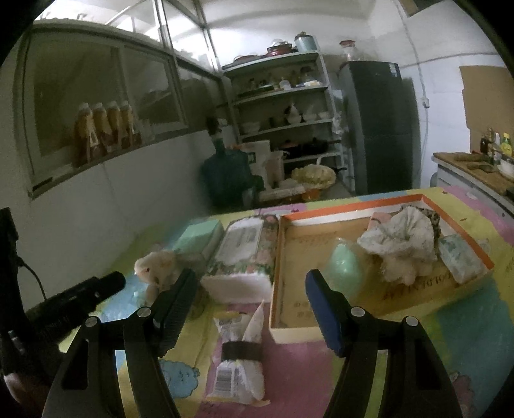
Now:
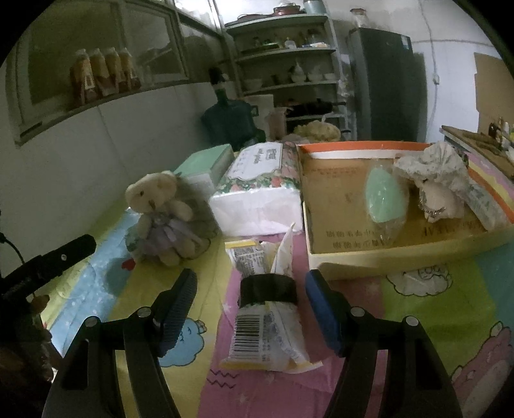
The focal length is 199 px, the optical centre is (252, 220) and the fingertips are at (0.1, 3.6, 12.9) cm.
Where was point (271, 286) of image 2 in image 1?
[241, 349]
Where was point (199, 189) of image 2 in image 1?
[194, 265]
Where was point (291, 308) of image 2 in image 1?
[255, 364]
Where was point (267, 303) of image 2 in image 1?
[238, 361]
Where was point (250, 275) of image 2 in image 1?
[227, 341]
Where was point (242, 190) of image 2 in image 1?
[225, 274]
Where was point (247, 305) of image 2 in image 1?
[225, 361]
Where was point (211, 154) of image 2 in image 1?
[204, 231]
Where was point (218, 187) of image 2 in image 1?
[207, 269]
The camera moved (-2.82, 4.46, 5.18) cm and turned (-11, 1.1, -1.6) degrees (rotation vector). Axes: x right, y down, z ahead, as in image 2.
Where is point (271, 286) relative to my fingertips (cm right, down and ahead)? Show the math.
In image 1: (241, 349)
Lens distortion: too large to triangulate
Depth ~ 12.1 cm
Right of the camera ~ 1.2 cm
Down from the camera ~ 4.2 cm
Offset = (right, down, depth) - fingertips = (1.2, 4.2, 12.1) - (0.1, 3.6, 12.9) = (1.1, 0.6, -0.8) cm
Is that point where the fingertips would close? yes
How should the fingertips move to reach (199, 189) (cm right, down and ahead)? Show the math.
In image 1: (194, 265)
Lens distortion: too large to triangulate
Depth ~ 21.7 cm
Right of the camera ~ -6.0 cm
Down from the camera ~ -3.4 cm
Offset = (right, down, depth) - fingertips = (-6.0, -3.4, 21.7) - (0.1, 3.6, 12.9) = (-6.1, -7.0, 8.8) cm
Is that point where the fingertips would close? no
